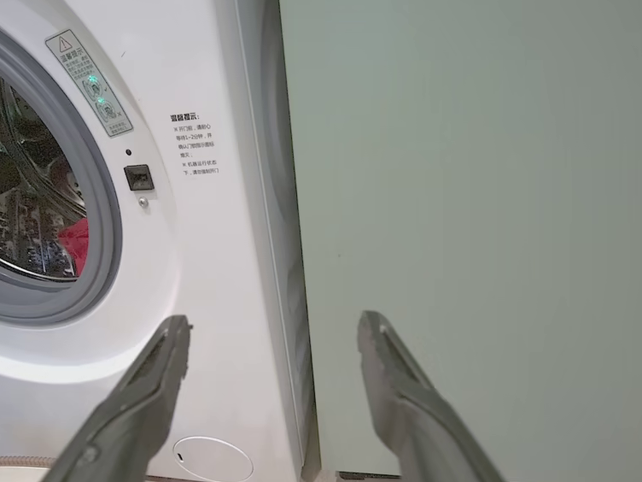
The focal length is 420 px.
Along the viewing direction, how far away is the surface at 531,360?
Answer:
40.3 centimetres
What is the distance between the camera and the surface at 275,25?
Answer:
27.9 centimetres
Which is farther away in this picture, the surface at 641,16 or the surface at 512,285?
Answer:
the surface at 512,285
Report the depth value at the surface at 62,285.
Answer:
47.7 centimetres
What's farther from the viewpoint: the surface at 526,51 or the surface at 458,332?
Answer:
the surface at 458,332
